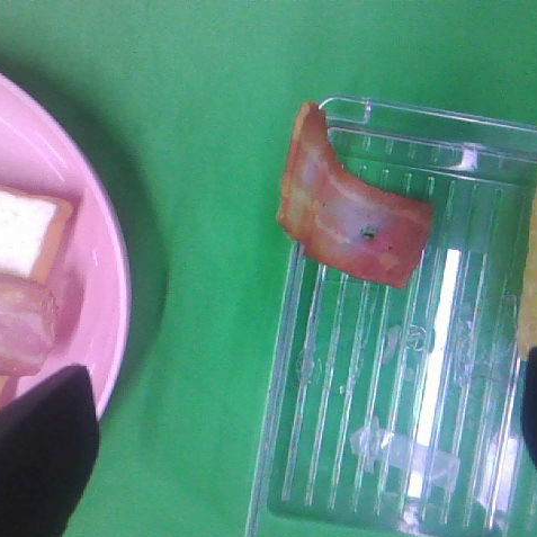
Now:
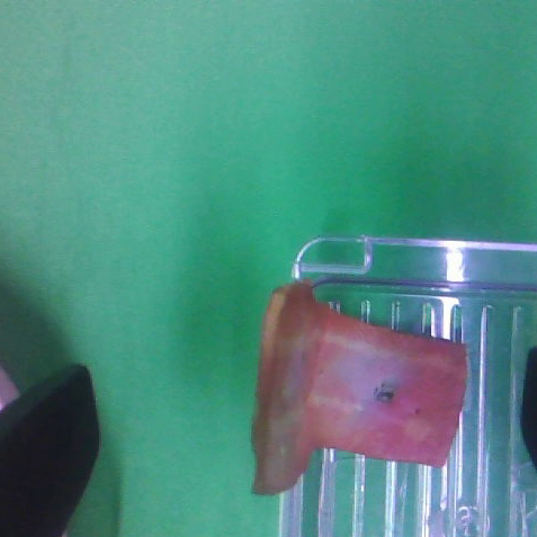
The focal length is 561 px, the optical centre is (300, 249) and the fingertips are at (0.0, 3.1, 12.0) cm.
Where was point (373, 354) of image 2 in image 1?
[363, 204]
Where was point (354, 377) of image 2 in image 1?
[346, 219]
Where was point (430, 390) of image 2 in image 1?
[401, 234]
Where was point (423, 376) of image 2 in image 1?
[398, 224]
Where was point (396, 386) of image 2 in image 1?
[377, 230]
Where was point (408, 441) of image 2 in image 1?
[380, 268]
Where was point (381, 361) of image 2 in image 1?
[368, 211]
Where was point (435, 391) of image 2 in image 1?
[404, 235]
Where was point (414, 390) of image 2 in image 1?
[390, 233]
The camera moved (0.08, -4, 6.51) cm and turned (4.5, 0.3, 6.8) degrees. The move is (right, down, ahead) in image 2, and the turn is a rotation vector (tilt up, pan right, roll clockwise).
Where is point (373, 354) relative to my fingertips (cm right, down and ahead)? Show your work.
Match in image 1: (363, 204)
Lens distortion: small
Corrected for the turn = (363, 204) rotated by (-4.5, -0.3, -6.8) degrees = (357, 241)
Shift in y = 241 − 354 = -113 px
Pixels from centre = 241 − 249 = -8 px
Depth = (focal length × move down − pixels from centre × move ahead) ÷ shift = (561 × (-4) − (-8) × 6.51) ÷ (-113) = (-2244 − (-52.08)) ÷ (-113) = -2191.92 ÷ (-113) = 19.4 cm
Right of the camera = (x − centre x) × depth ÷ focal length = (373 − 300) × 19.4 ÷ 561 = 2.5 cm
Down from the camera = (y − centre y) × depth ÷ focal length = (354 − 249) × 19.4 ÷ 561 = 3.6 cm
From the fingertips = (right, down, depth) − fingertips = (2.5, 3.6, 19.4) − (0.0, 3.1, 12.0) = (2.5, 0.5, 7.4) cm
Between the fingers? no
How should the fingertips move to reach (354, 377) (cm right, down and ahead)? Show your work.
Match in image 1: (346, 219)
Lens distortion: small
Corrected for the turn = (346, 219) rotated by (-4.5, -0.3, -6.8) degrees = (342, 258)
Shift in y = 258 − 377 = -119 px
Pixels from centre = 258 − 249 = 9 px
Depth = (focal length × move down − pixels from centre × move ahead) ÷ shift = (561 × (-4) − 9 × 6.51) ÷ (-119) = (-2244 − 58.59) ÷ (-119) = -2302.59 ÷ (-119) = 19.3 cm
Right of the camera = (x − centre x) × depth ÷ focal length = (354 − 300) × 19.3 ÷ 561 = 1.9 cm
Down from the camera = (y − centre y) × depth ÷ focal length = (377 − 249) × 19.3 ÷ 561 = 4.4 cm
From the fingertips = (right, down, depth) − fingertips = (1.9, 4.4, 19.3) − (0.0, 3.1, 12.0) = (1.9, 1.3, 7.3) cm
Between the fingers? no
